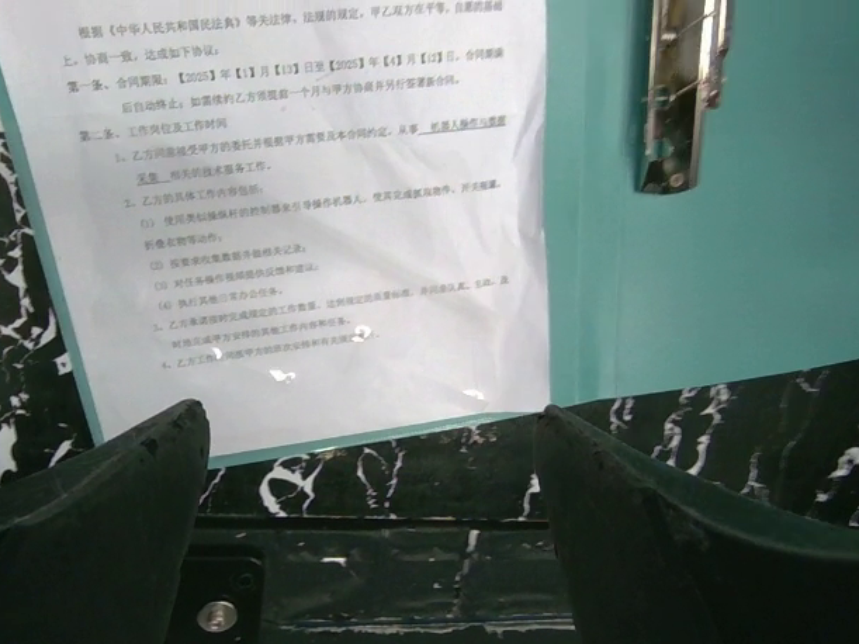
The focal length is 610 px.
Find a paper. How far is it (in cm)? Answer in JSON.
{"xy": [283, 155], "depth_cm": 24.6}
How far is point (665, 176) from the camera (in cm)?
27.5
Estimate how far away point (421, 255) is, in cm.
27.1
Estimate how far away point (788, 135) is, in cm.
28.5
